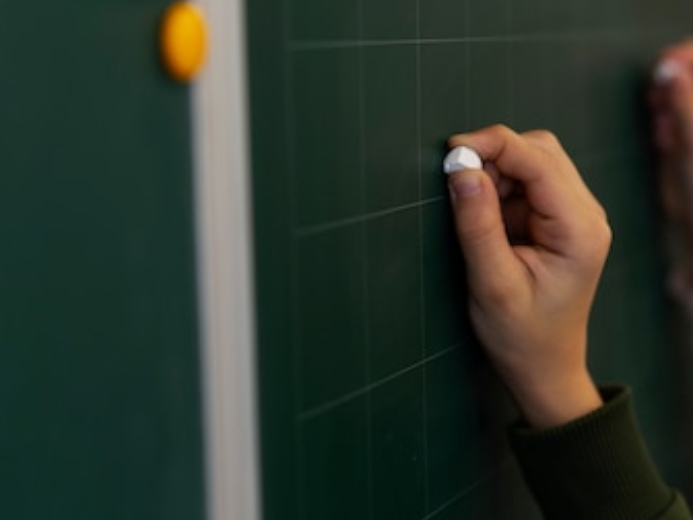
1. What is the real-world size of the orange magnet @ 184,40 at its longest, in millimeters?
29 millimetres
